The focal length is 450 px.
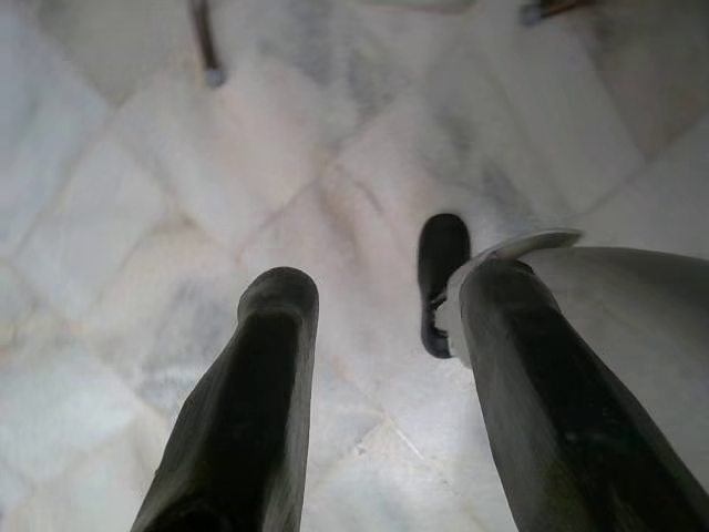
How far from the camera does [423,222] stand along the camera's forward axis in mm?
591

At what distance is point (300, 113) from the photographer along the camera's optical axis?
594mm

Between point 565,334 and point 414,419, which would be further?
point 414,419

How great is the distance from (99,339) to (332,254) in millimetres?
357

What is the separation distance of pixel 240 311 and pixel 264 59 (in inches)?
23.17

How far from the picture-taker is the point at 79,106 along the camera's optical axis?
24.31 inches

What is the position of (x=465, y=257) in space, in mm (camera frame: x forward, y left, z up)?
(579, -138, 9)

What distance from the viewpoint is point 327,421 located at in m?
0.620

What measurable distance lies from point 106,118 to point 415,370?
21.44 inches

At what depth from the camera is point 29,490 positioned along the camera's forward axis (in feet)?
2.166

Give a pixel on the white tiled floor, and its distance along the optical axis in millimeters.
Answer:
(133, 200), 620 millimeters

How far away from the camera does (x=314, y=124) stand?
594mm

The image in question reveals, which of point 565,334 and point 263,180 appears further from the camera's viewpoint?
point 263,180

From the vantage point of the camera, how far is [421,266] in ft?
1.933

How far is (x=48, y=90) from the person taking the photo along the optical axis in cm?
62.0

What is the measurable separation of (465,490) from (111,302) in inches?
21.89

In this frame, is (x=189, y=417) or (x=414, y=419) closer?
(x=189, y=417)

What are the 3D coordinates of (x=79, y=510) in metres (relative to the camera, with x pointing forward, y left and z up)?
(0.656, 0.409, -0.360)
